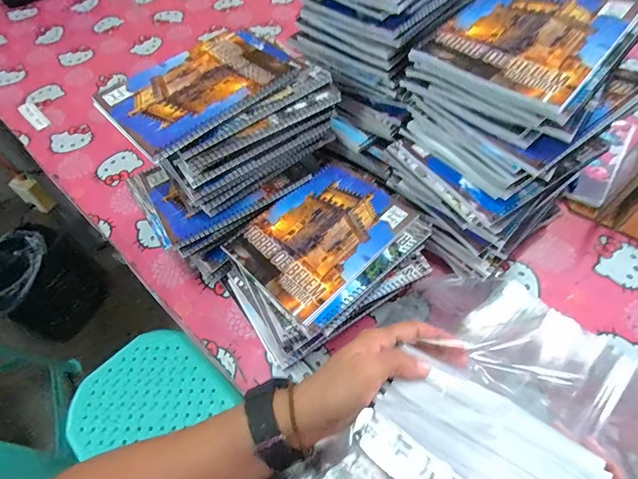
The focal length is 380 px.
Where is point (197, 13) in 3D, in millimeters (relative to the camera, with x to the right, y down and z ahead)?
(-326, -606, 1027)

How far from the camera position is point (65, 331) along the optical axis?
1.327 m

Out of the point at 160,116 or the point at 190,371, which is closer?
the point at 160,116

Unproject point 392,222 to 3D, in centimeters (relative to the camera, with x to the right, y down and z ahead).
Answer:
(8.9, -2.1, 46.8)

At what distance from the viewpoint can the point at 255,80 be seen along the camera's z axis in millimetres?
449

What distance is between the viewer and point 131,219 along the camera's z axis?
0.633 meters

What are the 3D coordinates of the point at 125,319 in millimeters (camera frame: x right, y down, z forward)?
(-728, 301, 1441)

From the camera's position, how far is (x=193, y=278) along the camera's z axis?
0.570 metres

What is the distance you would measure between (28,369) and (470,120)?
5.105ft

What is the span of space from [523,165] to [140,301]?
1433 millimetres

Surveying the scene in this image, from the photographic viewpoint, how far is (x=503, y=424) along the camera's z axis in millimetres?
272

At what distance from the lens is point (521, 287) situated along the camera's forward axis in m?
0.539

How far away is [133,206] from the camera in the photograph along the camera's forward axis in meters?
0.640

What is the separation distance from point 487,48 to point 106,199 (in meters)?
0.616

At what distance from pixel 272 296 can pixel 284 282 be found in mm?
20

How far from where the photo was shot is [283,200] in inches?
19.58

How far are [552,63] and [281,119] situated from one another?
0.272 metres

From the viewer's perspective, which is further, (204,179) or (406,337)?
(204,179)

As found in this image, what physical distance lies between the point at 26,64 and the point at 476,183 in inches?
42.56

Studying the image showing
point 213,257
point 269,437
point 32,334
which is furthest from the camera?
point 32,334

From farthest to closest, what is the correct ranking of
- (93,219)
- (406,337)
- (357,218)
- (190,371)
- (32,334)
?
(32,334), (190,371), (93,219), (357,218), (406,337)

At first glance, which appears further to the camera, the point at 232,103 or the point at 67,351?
the point at 67,351

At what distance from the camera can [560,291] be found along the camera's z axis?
53.5 centimetres
